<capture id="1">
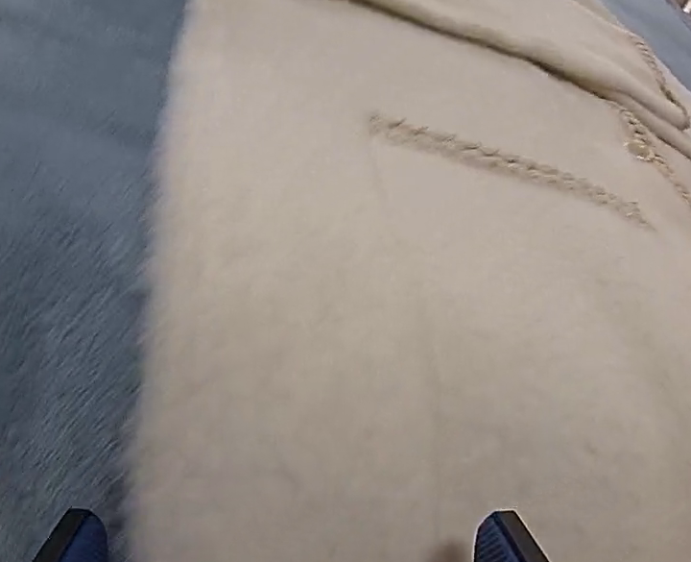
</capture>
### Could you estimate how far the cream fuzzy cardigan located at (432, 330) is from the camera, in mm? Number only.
155

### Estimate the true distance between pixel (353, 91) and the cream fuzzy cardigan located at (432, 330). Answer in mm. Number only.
116

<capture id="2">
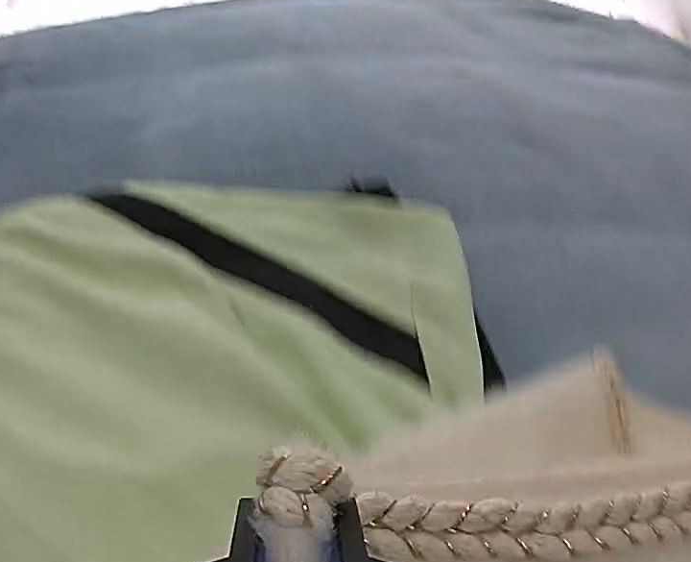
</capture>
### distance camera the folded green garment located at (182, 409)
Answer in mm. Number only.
243

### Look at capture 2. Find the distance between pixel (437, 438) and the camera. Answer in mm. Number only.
227

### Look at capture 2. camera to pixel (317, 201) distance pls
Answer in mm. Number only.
355

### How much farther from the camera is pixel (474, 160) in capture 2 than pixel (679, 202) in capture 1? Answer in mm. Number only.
173

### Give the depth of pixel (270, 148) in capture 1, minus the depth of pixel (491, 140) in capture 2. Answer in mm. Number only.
-324

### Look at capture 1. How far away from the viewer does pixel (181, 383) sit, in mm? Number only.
123

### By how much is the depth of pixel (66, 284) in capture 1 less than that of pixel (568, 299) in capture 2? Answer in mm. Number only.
220

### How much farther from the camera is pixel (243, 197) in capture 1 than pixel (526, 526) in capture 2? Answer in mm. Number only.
24

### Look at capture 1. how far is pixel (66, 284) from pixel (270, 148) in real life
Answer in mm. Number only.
79

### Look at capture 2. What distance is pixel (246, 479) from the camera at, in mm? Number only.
223

